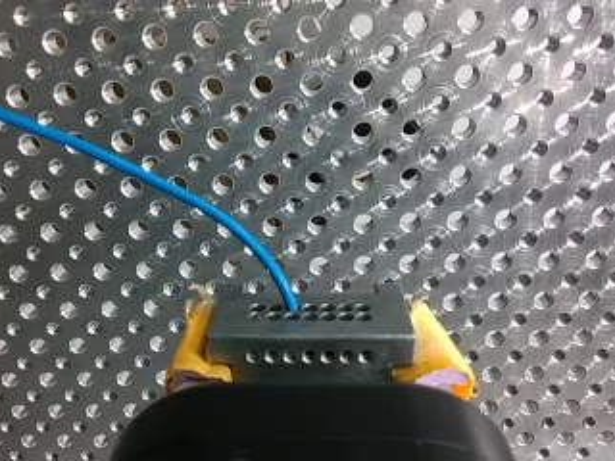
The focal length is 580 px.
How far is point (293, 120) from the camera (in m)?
0.24
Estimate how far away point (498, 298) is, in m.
0.27
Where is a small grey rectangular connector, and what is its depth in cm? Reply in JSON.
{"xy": [339, 340], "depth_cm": 12.0}
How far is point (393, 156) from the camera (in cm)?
24.2
